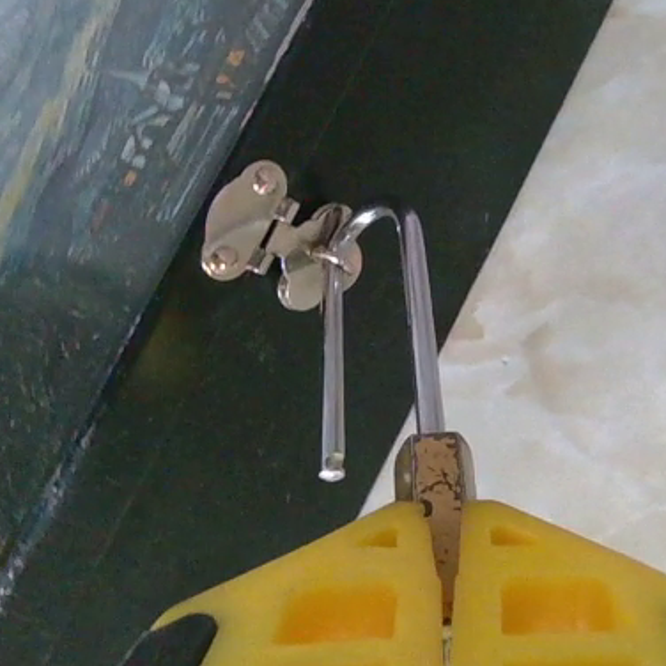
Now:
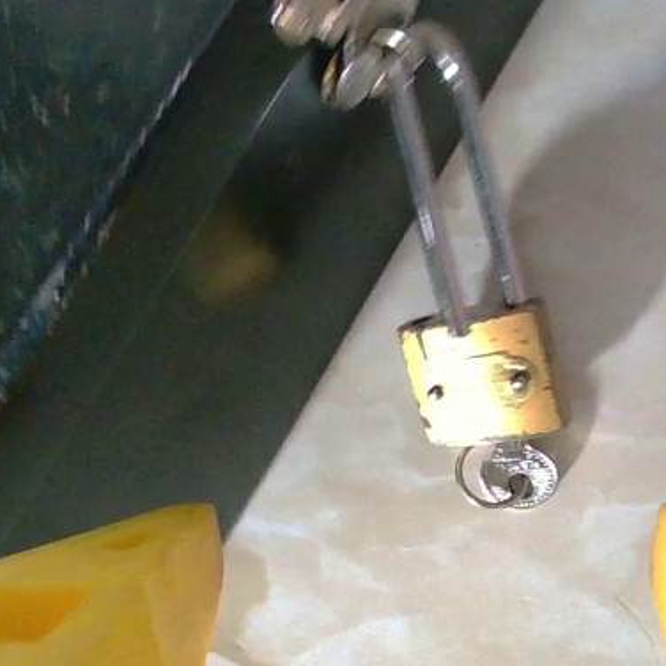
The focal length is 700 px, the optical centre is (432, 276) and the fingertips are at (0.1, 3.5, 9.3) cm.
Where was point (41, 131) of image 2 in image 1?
[62, 366]
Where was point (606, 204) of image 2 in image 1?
[601, 292]
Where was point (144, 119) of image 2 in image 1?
[112, 357]
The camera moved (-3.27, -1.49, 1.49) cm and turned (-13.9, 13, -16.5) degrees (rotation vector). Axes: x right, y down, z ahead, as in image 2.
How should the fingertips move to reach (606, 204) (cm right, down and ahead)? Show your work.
In image 1: (601, 292)
Lens distortion: small
Corrected for the turn = (601, 292) rotated by (13.9, -13, 16.5) degrees = (455, 148)
Disparity in x = 455 − 606 = -151 px
Pixels from centre = 455 − 432 = 23 px
Depth = (focal length × move right − pixels from centre × move ahead) / disparity = (700 × (-3.27) − 23 × 1.49) / (-151) = (-2289 − 34.27) / (-151) = -2323.27 / (-151) = 15.4 cm
Right of the camera = (x − centre x) × depth / focal length = (606 − 432) × 15.4 / 700 = 3.8 cm
Down from the camera = (y − centre y) × depth / focal length = (204 − 276) × 15.4 / 700 = -1.6 cm
Offset = (right, down, depth) − fingertips = (3.8, -1.6, 15.4) − (0.1, 3.5, 9.3) = (3.7, -5.1, 6.1) cm
Between the fingers? no
